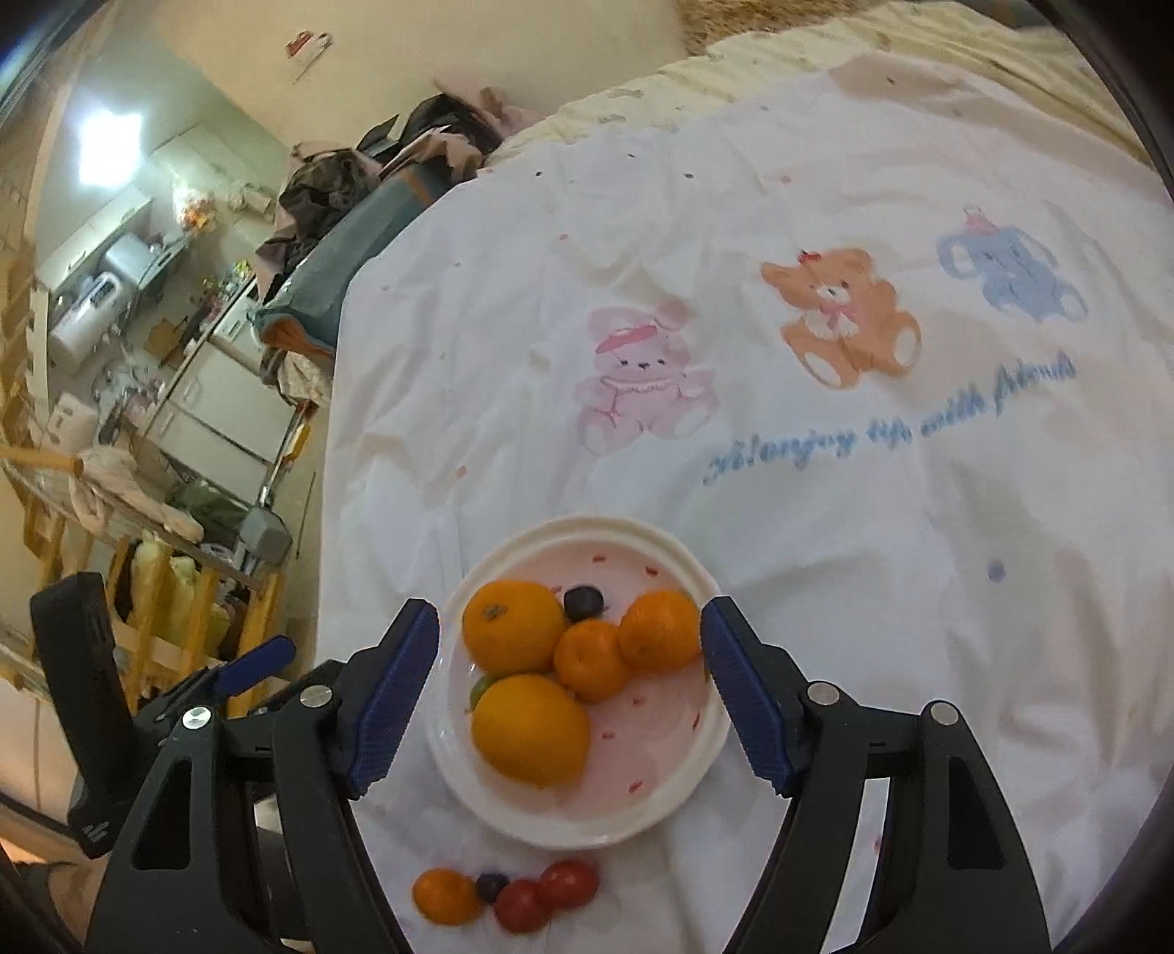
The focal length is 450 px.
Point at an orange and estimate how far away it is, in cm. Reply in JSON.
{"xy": [511, 624], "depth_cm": 23.8}
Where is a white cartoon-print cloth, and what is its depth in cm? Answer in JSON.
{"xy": [853, 332], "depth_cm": 24.4}
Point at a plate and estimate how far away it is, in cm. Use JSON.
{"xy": [658, 737], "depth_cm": 21.0}
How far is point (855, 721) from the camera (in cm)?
6.2
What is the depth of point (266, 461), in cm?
215.2
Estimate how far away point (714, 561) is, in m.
0.24
